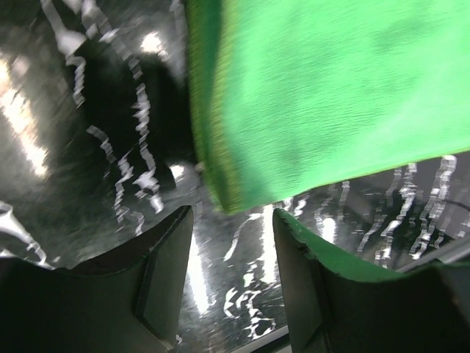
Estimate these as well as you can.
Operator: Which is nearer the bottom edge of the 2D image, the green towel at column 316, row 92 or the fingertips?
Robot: The fingertips are closer to the bottom edge than the green towel at column 316, row 92.
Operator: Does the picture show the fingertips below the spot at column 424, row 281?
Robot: No.
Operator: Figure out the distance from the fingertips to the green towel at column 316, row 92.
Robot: About 7.5cm from the green towel at column 316, row 92.
